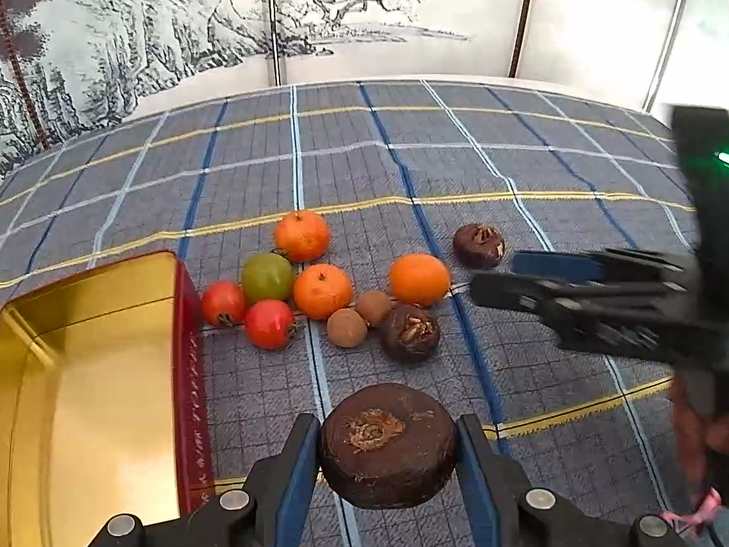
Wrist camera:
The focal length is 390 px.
the dark brown fruit at (x=389, y=448) span across: 3.8 centimeters
farther target (the dark brown fruit at (x=389, y=448), the green fruit at (x=268, y=275)): the green fruit
